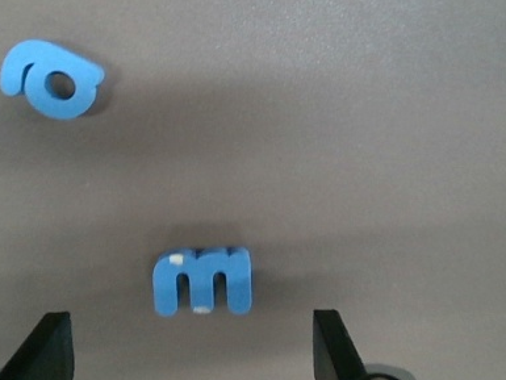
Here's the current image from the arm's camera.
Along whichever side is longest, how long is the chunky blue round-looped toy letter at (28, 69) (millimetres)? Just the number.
34

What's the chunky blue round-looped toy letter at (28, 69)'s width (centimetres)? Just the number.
2.3

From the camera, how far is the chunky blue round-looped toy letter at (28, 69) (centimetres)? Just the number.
18.0

